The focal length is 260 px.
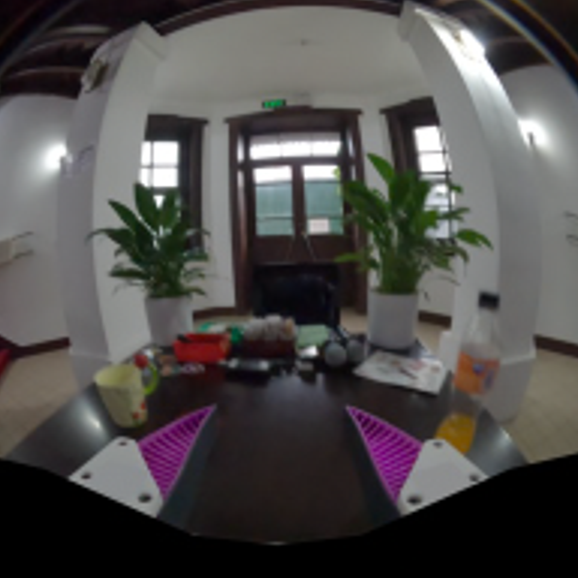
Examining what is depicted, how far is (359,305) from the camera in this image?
413.9cm

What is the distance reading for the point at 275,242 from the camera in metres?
4.575

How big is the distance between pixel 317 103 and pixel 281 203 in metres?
1.915

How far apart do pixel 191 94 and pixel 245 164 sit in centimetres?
166.7

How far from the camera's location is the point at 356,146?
359.6 centimetres

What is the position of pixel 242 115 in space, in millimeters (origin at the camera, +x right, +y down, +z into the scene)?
(-737, -2906, 3629)

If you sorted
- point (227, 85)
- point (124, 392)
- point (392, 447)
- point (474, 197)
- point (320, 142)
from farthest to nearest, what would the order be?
point (320, 142) > point (227, 85) > point (474, 197) > point (124, 392) > point (392, 447)

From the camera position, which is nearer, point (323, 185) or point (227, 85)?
point (227, 85)

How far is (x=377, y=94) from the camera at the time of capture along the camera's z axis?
311.3 centimetres

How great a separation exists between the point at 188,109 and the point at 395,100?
11.077ft

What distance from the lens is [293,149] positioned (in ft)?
13.665

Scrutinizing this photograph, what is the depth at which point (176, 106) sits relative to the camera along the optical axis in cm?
315.3

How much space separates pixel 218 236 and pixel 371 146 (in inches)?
113.94

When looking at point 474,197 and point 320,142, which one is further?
point 320,142

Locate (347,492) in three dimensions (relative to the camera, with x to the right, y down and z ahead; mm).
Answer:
(68, 222, 219)

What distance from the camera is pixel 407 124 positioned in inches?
131.39

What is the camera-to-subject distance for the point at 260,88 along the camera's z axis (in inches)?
122.34

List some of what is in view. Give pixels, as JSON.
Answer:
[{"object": "bottle", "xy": [474, 377]}, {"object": "dark table", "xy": [272, 468]}]
